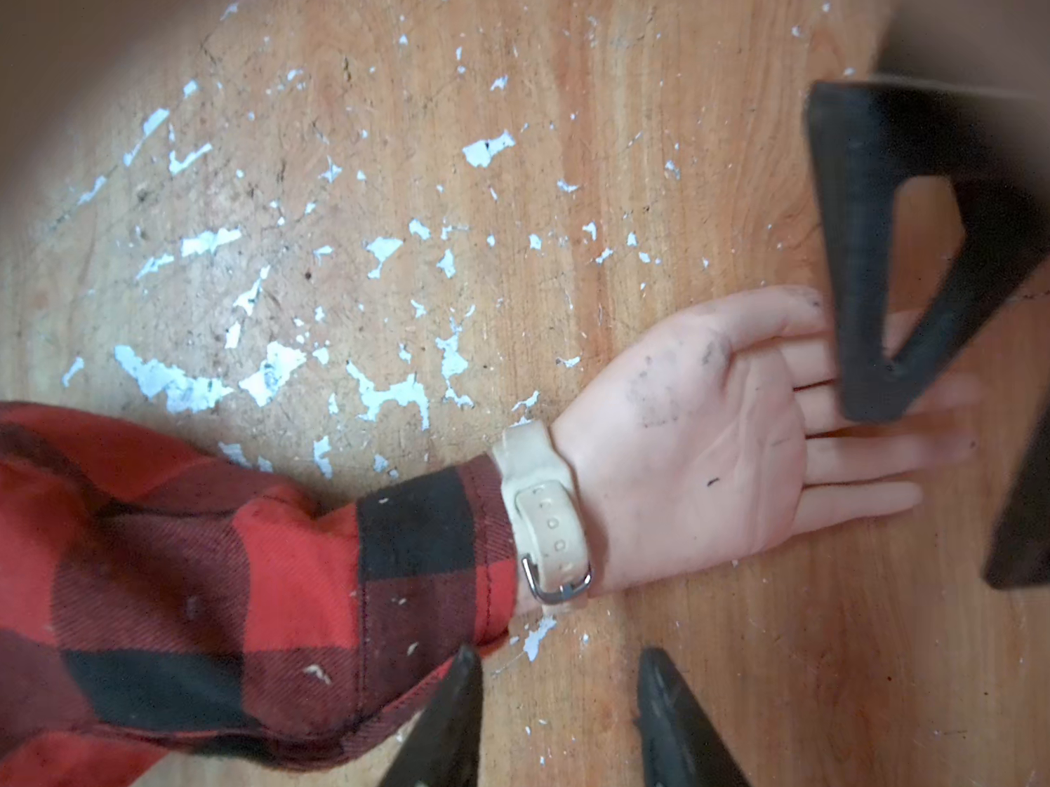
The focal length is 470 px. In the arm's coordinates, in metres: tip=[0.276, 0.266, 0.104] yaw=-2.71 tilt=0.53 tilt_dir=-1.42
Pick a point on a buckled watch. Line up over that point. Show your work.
Buckled watch: pixel (548, 509)
Going straight down, the gripper lands at: (540, 604)
Error right in the image ≈ 0.002 m
Error up in the image ≈ 0.026 m
Image right, in the arm's axes = (cos(yaw), sin(yaw)) = (cos(-2.71), sin(-2.71)) = (-0.908, -0.418)
Image up, in the arm's axes = (-sin(yaw), cos(yaw)) = (0.418, -0.908)
Move = error right * image right + error up * image up = 0.002 * (-0.908, -0.418) + 0.026 * (0.418, -0.908) = (0.009, -0.024) m
Goal = tip + move = (0.276, 0.266) + (0.009, -0.024) = (0.285, 0.242) m
Length of the move = sqrt(0.009^2 + (-0.024)^2) = 0.026 m
Lined up before the move (within 0.02 m)? 0.026 >= 0.02, so no
